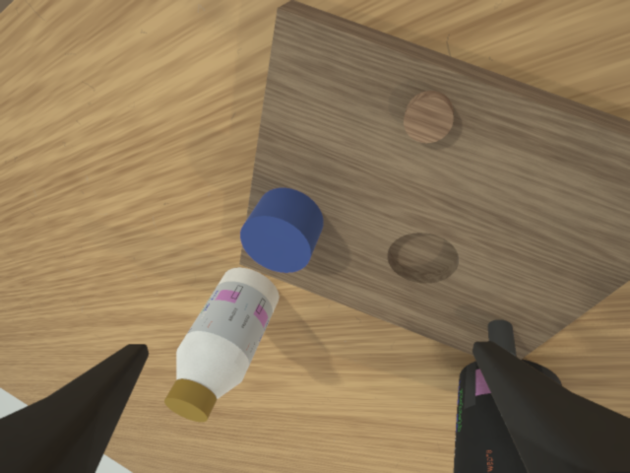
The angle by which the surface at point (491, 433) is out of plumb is 3°.
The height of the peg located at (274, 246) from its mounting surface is 26 mm.
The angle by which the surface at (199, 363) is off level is 60°.
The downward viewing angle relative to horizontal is 46°.
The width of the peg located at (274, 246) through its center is 41 mm.
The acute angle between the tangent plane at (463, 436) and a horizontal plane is 87°.
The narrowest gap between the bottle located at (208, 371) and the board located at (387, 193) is 25 mm.
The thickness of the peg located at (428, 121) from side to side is 20 mm.
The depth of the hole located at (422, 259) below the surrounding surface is 9 mm.
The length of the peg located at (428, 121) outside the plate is 7 mm.
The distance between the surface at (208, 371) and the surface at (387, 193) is 159 mm.
